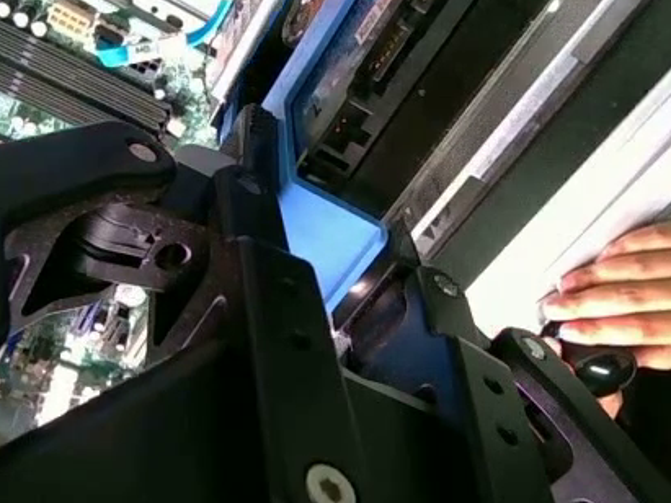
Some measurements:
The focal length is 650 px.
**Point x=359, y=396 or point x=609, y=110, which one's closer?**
point x=359, y=396

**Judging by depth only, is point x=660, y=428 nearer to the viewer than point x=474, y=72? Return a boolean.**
false

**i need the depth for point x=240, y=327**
8.3 centimetres

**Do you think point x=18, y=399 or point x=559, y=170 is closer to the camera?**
point x=559, y=170

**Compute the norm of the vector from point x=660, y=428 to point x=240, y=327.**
53.0 centimetres

